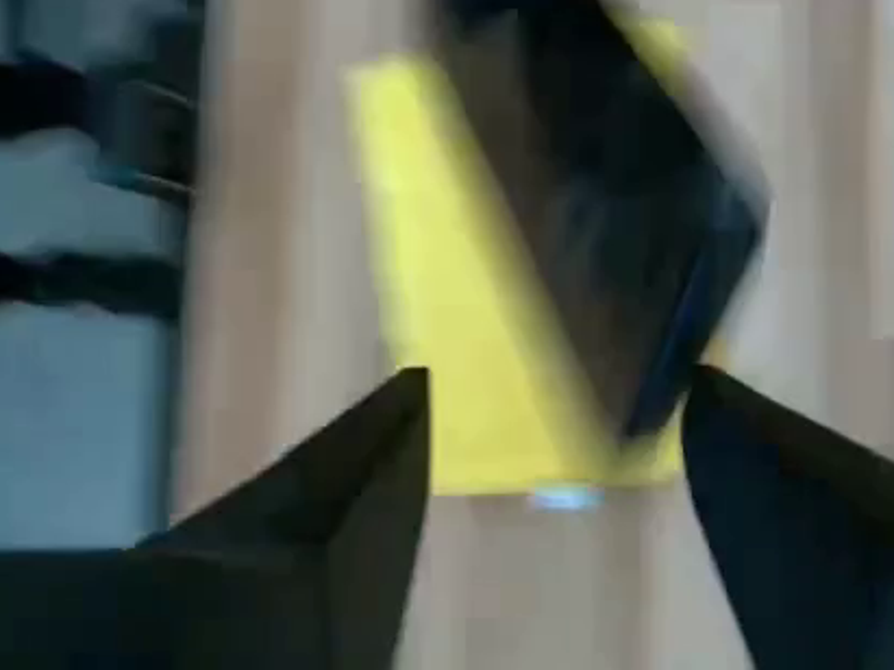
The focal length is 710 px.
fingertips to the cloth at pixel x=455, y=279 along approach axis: 215 mm
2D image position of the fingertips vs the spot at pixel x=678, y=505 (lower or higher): Higher
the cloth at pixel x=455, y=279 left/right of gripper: Left
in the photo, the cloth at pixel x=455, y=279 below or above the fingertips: Above
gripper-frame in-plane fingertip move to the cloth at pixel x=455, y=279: Left 29 mm / down 60 mm
